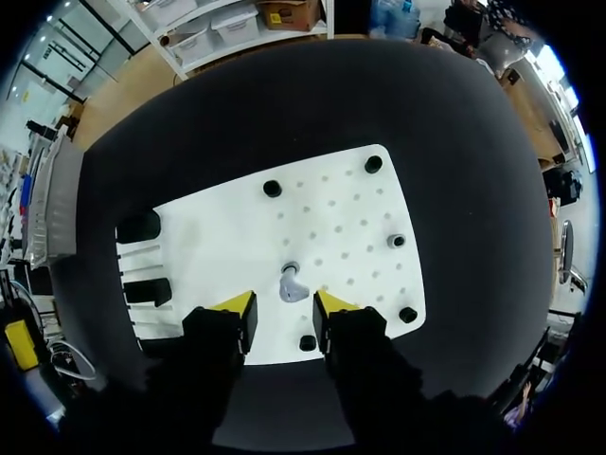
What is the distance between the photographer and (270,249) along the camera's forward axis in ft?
0.48

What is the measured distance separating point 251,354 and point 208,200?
136mm

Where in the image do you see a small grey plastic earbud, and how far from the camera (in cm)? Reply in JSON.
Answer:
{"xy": [293, 287], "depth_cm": 11.4}

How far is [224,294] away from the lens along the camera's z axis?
0.15 meters

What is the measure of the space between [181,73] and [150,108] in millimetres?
1380

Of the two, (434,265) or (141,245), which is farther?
(141,245)

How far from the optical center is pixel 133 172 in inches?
7.36

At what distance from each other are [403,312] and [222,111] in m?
0.25

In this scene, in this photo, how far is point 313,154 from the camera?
0.522 feet

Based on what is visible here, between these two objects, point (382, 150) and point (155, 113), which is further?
point (155, 113)

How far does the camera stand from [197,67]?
3.520 ft

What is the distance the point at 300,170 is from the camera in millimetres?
153

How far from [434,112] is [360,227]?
0.16m

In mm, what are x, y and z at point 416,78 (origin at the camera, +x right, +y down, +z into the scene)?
(149, -170, 157)

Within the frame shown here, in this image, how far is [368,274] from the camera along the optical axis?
0.448 ft

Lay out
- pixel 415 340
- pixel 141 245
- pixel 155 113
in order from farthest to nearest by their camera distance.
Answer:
pixel 155 113 → pixel 141 245 → pixel 415 340

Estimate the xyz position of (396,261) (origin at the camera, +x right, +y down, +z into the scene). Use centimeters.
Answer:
(7.9, 3.0, 13.5)

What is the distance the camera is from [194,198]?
0.16 m
